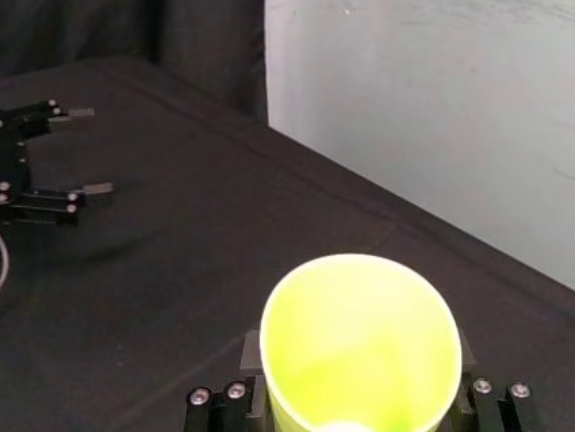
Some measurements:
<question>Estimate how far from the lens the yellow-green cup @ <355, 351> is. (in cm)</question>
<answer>approx. 19 centimeters</answer>
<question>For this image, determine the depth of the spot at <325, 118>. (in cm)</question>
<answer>approx. 98 centimeters</answer>
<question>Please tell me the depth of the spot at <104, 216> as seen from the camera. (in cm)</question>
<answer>approx. 51 centimeters</answer>
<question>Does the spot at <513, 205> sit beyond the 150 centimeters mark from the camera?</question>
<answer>nope</answer>
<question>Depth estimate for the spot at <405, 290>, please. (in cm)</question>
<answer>approx. 17 centimeters</answer>
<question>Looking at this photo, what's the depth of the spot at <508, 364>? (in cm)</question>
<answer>approx. 37 centimeters</answer>
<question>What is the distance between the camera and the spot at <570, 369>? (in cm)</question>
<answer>approx. 36 centimeters</answer>
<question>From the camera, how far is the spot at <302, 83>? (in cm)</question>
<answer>approx. 99 centimeters</answer>
